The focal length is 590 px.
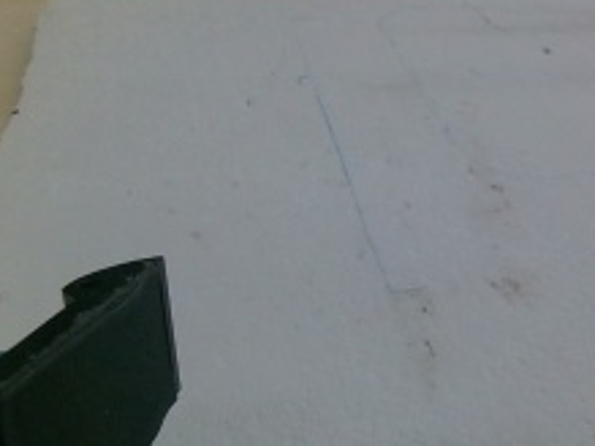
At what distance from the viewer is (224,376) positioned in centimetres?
17.9

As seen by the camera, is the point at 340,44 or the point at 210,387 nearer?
the point at 210,387

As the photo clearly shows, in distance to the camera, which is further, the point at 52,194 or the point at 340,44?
the point at 340,44

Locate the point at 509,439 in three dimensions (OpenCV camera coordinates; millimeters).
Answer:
(60, 62, 159)

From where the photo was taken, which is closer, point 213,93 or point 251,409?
point 251,409

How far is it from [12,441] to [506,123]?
0.864ft

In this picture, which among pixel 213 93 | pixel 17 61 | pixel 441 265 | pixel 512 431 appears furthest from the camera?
pixel 17 61

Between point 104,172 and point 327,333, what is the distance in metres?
0.117

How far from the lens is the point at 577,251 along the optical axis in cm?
21.3

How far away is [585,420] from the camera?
0.162 metres

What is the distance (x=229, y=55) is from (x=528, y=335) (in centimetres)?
21.4

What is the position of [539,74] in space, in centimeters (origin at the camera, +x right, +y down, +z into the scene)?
(13.4, -8.3, 31.5)

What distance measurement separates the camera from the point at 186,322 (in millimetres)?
194

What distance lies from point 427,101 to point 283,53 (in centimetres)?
8.4

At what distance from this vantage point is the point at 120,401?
7.6 cm

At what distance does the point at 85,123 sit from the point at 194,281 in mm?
107

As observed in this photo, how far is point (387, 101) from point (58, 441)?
0.250 m

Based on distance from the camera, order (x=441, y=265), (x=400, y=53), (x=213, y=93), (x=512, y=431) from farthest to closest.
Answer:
1. (x=400, y=53)
2. (x=213, y=93)
3. (x=441, y=265)
4. (x=512, y=431)

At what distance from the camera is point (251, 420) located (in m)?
0.168

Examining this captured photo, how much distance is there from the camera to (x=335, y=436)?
0.535ft

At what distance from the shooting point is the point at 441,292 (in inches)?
7.88

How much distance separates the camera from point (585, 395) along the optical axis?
16.8 cm

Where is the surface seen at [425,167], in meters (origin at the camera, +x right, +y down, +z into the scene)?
(0.056, -0.024, 0.252)
